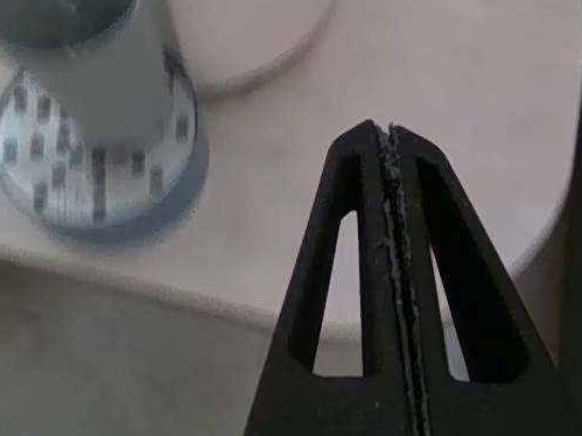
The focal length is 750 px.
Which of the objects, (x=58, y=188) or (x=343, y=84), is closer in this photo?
(x=58, y=188)

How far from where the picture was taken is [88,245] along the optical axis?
1.429 ft

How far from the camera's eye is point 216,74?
0.467m

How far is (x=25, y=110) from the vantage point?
435 millimetres

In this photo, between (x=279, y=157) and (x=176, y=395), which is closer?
(x=279, y=157)

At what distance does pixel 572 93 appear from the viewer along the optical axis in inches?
18.79

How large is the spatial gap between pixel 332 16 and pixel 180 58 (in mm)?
126

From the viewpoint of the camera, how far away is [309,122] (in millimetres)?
485

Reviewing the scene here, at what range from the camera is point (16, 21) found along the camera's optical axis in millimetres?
371

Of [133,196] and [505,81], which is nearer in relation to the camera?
[133,196]

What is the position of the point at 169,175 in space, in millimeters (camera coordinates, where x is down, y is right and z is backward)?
(-24, -67, -420)

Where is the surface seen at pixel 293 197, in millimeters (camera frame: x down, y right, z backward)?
(-13, 2, -465)

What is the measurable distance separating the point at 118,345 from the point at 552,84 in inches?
34.98

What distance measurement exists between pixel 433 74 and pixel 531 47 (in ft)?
0.227

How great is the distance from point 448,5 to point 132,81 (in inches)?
9.65

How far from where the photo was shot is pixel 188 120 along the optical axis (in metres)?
0.435

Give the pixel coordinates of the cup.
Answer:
(77, 47)

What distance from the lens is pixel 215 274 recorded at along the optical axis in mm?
450
